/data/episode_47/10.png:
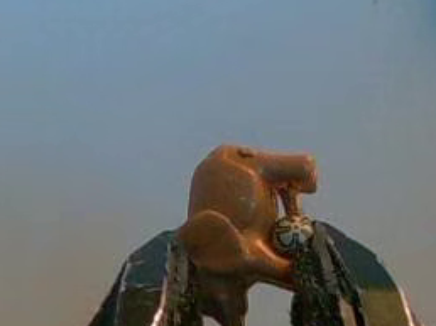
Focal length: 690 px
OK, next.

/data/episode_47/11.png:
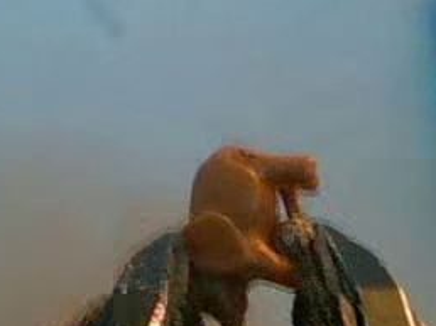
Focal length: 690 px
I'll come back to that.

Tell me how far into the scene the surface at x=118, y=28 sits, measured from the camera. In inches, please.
6.3
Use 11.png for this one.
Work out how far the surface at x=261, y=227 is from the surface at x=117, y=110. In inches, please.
2.6
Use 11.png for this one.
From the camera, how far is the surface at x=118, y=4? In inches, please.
6.2
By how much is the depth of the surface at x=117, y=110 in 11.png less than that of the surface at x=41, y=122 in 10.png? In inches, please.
4.9
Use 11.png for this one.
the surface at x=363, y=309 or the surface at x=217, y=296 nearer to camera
surface at x=363, y=309
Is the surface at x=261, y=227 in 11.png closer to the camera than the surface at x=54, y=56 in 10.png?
Yes.
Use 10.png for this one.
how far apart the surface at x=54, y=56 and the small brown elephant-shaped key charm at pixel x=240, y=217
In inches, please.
7.6
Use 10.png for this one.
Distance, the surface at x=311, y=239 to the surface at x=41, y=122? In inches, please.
8.0
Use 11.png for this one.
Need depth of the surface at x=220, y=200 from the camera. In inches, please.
4.3
